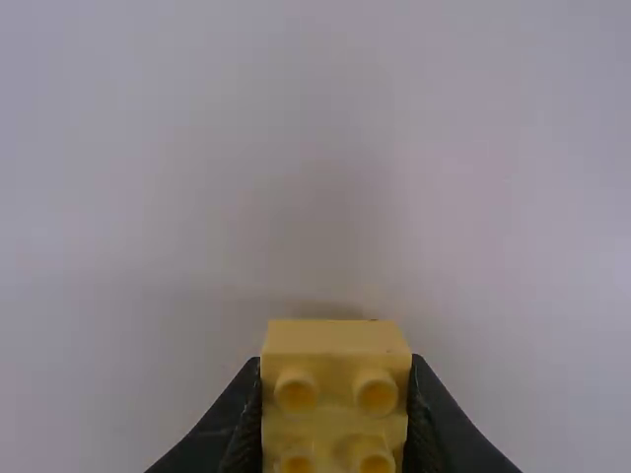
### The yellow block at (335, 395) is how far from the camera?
81mm

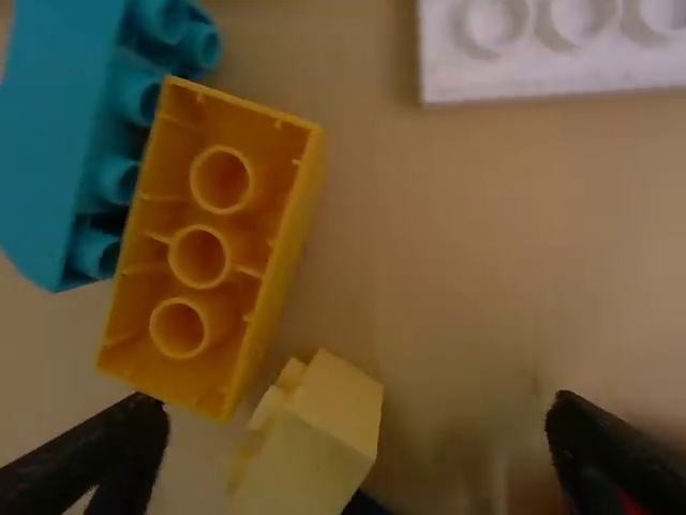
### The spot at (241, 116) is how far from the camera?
80mm

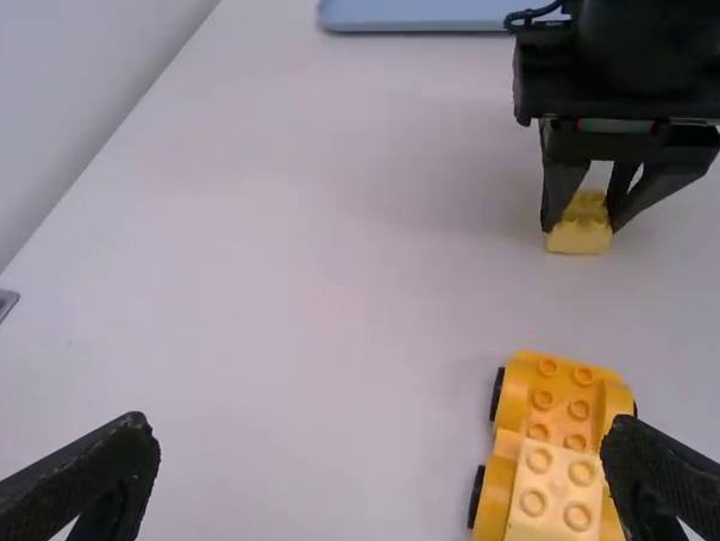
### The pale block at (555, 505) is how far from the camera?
171mm

